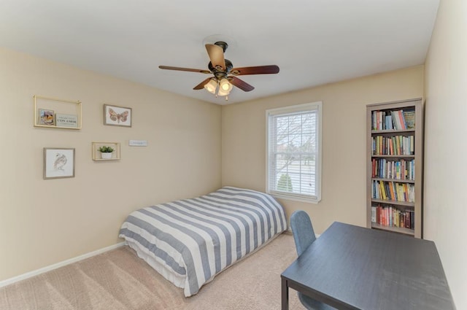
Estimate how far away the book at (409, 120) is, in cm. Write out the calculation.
Opposite edges: (409, 110), (409, 128)
Physical size ≈ 21.3 cm
Apparent size = 128 - 110 = 18 px
Focal length ≈ 210 px
Depth = focal length * physical size / apparent size = 210 * 21.3 / 18 = 248.5 cm
